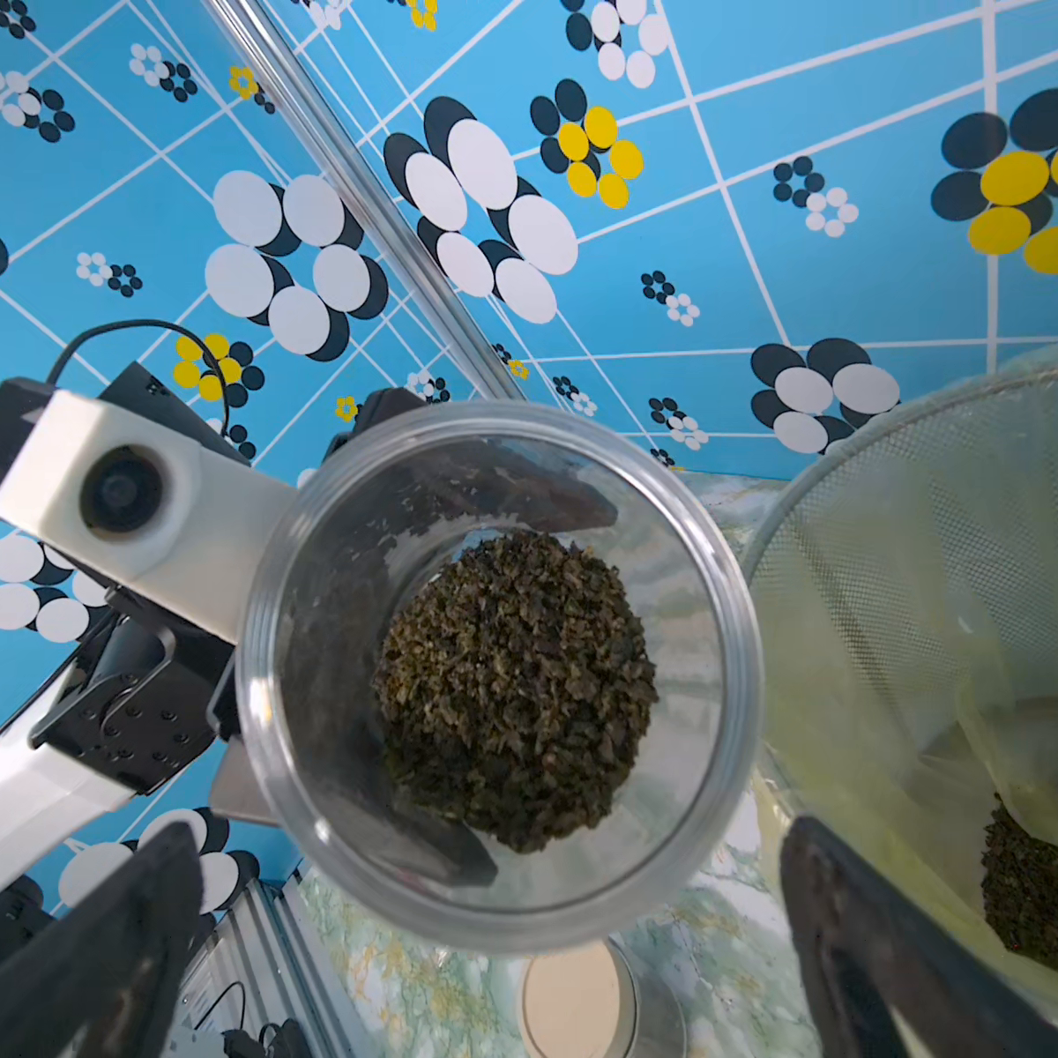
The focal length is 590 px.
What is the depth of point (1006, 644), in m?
0.382
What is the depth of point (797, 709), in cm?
30.2
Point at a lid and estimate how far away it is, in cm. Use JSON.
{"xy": [577, 986], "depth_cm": 39.0}
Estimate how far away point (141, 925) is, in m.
0.089
